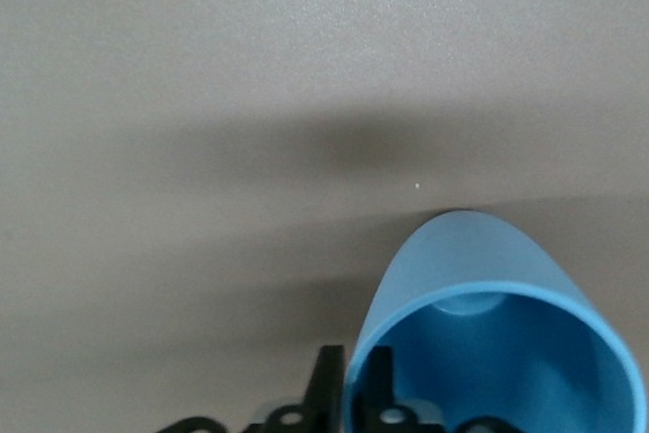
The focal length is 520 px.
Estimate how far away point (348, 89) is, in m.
0.221
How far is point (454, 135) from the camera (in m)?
0.226
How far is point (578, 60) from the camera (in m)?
0.219
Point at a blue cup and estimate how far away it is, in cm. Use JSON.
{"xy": [493, 335], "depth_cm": 23.0}
